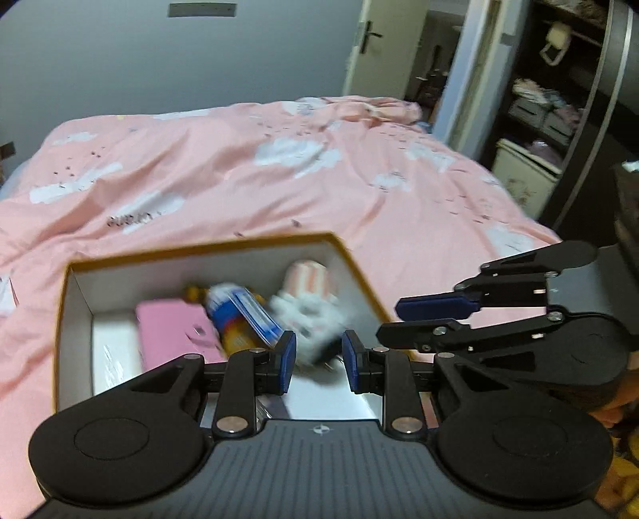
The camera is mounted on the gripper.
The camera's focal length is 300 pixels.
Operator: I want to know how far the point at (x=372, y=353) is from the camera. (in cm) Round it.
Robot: roughly 11 cm
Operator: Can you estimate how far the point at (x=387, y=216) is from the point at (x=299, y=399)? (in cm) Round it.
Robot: roughly 36 cm
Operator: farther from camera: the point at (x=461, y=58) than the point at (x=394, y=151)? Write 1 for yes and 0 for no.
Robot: 1
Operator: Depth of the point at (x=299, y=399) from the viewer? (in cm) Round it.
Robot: roughly 31 cm
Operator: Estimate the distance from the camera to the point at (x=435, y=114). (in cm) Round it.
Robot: roughly 331 cm
